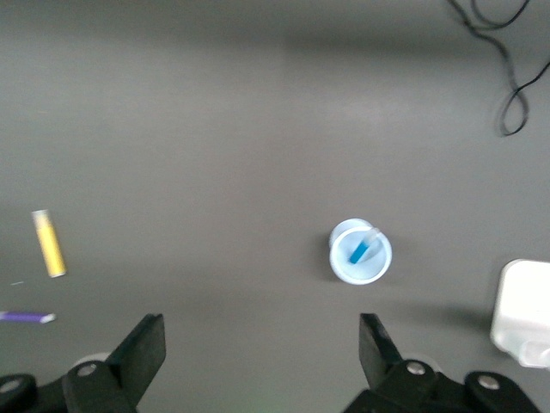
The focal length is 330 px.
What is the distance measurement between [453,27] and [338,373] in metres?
0.65

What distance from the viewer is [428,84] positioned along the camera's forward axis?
56.6 centimetres

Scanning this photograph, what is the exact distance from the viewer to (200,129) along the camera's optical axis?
0.60m

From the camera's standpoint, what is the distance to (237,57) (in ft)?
1.91

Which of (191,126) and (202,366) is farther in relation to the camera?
(202,366)

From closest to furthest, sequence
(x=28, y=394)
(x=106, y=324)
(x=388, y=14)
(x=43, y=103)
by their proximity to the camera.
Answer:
1. (x=28, y=394)
2. (x=388, y=14)
3. (x=43, y=103)
4. (x=106, y=324)

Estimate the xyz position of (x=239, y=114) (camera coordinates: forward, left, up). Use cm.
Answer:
(59.3, 6.8, 16.7)

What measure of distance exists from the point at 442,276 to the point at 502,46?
1.328ft

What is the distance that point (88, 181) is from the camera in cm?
62.6

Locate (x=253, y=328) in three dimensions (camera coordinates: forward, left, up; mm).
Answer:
(638, 45, -231)

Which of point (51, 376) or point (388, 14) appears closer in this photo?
point (388, 14)

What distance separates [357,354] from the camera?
0.63 metres

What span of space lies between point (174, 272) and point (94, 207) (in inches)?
7.66

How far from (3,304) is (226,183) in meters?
0.53

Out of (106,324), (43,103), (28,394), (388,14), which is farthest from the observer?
(106,324)

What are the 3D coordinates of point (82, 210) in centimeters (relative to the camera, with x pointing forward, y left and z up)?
(63.4, 37.3, -0.5)

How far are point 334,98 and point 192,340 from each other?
1.734 feet

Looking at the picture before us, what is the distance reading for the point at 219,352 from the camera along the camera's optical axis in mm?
649

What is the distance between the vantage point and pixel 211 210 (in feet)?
2.02

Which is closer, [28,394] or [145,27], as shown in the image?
[28,394]

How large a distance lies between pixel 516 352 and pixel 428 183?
1.029 feet

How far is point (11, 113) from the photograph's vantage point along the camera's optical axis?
0.62 m

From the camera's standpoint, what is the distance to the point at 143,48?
1.936 ft
